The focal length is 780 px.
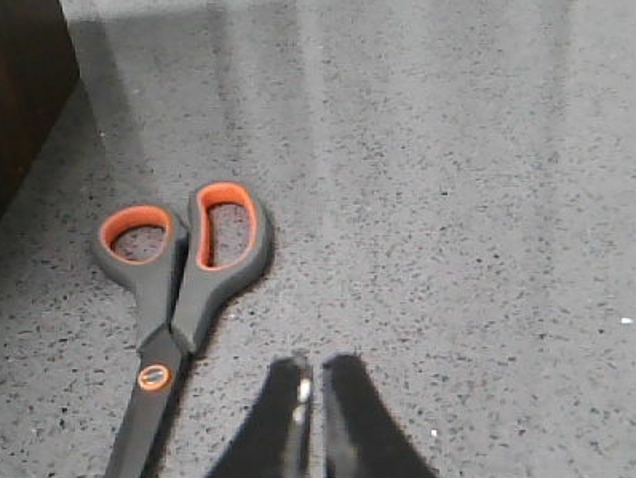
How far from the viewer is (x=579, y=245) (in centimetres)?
32.1

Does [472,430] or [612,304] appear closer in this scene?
[472,430]

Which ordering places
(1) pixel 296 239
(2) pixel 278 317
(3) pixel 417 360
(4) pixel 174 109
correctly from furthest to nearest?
(4) pixel 174 109 → (1) pixel 296 239 → (2) pixel 278 317 → (3) pixel 417 360

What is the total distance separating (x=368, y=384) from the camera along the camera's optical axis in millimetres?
101

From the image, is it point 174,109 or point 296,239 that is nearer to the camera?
point 296,239

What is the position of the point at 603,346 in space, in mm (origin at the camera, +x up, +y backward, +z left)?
(-37, -278, -100)

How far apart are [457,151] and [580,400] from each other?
0.160 m

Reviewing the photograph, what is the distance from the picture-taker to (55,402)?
28.1 cm

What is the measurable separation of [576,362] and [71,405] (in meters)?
0.176

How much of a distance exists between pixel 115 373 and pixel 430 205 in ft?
0.505

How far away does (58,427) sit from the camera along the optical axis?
27.1 centimetres

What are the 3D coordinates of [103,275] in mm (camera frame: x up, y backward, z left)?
(-16, -336, 92)

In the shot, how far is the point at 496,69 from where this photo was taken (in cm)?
45.0

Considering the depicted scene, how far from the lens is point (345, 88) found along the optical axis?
17.73 inches

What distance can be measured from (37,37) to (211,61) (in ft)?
0.371

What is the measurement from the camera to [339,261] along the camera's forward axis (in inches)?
12.93

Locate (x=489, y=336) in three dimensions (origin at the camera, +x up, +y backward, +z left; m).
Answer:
(-0.035, -0.287, -0.062)

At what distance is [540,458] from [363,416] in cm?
17.1

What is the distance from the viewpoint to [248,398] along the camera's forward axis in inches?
10.82

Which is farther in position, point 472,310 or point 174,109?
point 174,109

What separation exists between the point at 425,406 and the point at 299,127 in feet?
0.656

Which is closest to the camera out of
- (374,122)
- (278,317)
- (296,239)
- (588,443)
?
(588,443)

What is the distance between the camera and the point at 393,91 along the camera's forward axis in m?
0.441
